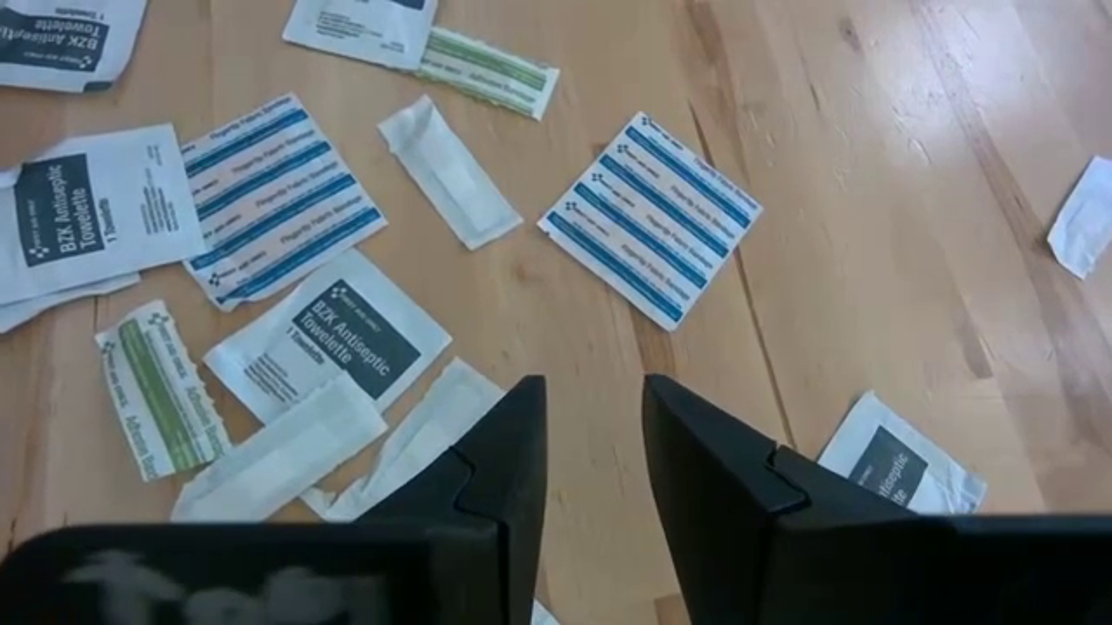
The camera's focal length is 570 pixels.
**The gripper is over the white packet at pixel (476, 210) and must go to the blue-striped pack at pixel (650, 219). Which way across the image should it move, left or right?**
right

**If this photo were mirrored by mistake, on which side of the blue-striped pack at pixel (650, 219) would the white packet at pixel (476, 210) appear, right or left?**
right

